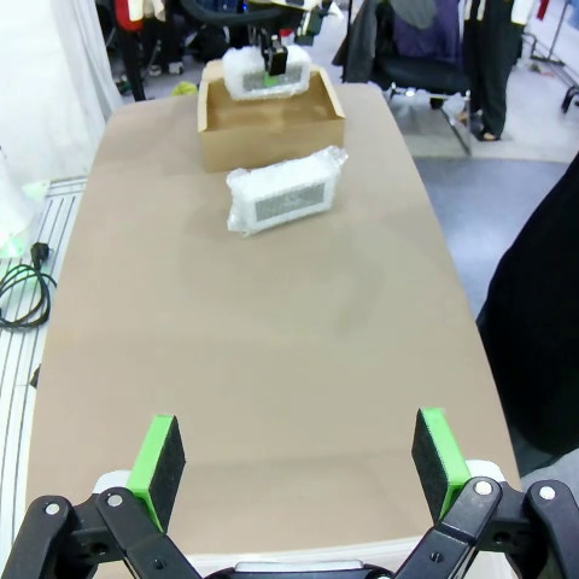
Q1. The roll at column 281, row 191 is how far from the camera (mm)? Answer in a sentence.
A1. The distance between the camera and the roll at column 281, row 191 comes out to 604 millimeters.

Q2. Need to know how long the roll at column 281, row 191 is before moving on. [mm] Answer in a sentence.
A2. The length of the roll at column 281, row 191 is about 159 millimeters.

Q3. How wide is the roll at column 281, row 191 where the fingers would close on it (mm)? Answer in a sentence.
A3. The roll at column 281, row 191 measures 88 millimeters across.

